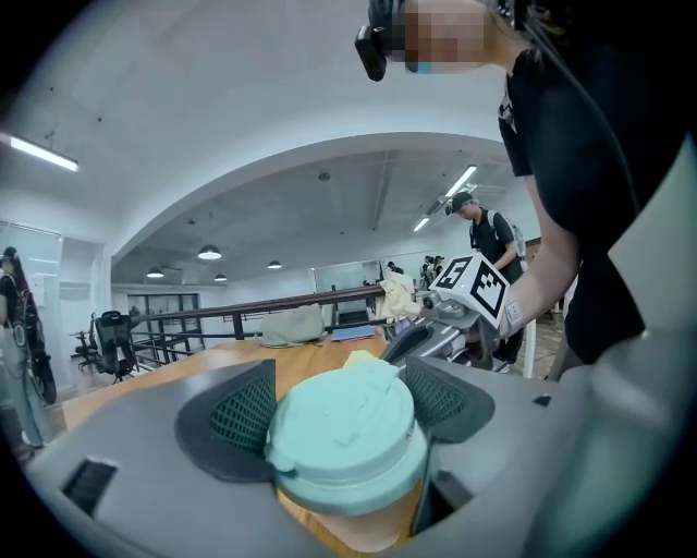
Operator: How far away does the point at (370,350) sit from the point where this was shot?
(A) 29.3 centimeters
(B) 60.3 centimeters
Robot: B
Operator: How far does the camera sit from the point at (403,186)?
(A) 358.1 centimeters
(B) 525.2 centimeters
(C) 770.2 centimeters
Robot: A
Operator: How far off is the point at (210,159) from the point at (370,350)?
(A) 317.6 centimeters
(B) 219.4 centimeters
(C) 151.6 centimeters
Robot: B
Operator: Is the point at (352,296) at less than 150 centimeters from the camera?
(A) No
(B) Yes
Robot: B
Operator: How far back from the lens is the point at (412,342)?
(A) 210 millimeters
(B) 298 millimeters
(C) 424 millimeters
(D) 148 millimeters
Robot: A
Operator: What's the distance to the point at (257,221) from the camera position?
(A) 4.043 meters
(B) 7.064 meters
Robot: A
